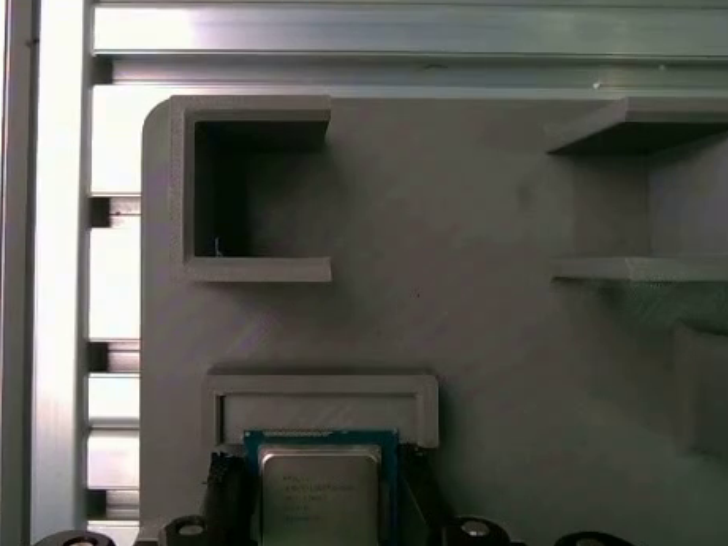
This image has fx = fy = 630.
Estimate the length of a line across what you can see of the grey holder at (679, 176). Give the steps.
Actual span ≈ 3.8 cm
Edge pixels: (666, 101), (670, 281)
Span in the image = sqrt((670 - 666)^2 + (281 - 101)^2) = 180 px
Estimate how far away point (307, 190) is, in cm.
16.6
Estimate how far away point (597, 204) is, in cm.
16.6
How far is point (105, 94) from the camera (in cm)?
17.4
